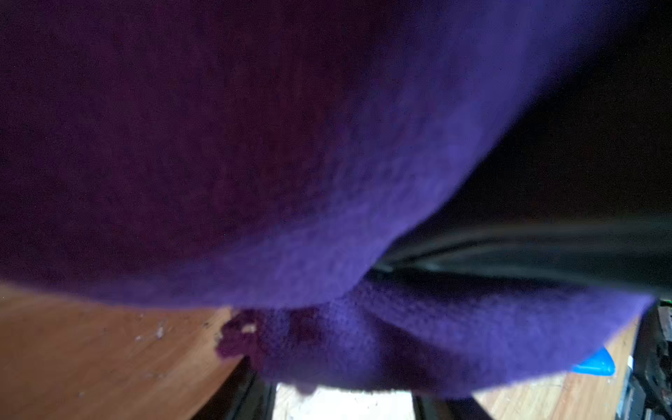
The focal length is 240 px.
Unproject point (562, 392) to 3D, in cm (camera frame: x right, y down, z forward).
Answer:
(18.8, 15.0, 19.8)

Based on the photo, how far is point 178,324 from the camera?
0.370 feet

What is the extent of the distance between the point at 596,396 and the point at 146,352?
0.354 m

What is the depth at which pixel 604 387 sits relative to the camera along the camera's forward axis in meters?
0.220

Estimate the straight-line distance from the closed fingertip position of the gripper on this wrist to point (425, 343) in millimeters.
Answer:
45

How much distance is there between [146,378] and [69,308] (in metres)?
0.043

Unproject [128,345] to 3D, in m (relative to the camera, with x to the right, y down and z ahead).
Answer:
(-0.094, 0.060, 0.105)

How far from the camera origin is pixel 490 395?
6.69 inches

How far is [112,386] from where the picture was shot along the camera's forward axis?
0.328ft

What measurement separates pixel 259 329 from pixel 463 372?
54mm

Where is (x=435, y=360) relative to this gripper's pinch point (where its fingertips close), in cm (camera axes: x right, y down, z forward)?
(2.4, -1.4, -3.6)

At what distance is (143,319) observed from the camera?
108 millimetres

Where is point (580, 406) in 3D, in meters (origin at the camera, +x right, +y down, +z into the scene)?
(0.208, 0.164, 0.203)

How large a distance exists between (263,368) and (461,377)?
5.1cm

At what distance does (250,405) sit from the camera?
0.232 ft

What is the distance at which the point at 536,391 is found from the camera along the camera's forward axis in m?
0.187

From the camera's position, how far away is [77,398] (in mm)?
96

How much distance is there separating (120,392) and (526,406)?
0.260m

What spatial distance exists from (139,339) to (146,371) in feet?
0.043

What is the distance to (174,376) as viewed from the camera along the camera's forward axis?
10.8 cm
